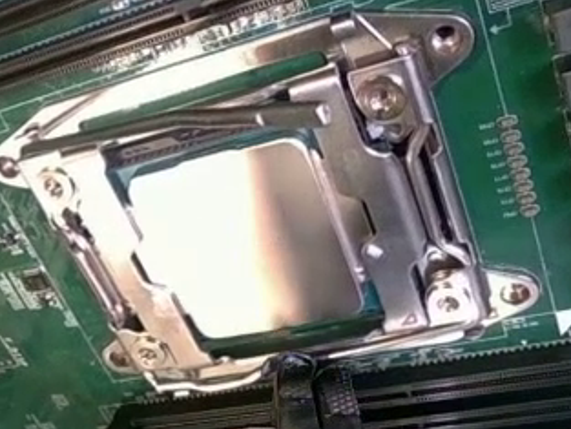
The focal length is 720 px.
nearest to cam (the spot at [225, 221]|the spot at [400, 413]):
the spot at [225, 221]
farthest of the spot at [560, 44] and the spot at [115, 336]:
the spot at [115, 336]
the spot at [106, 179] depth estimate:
14.1 centimetres
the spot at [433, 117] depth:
12.8 centimetres
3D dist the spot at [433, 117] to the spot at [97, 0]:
6.4 centimetres
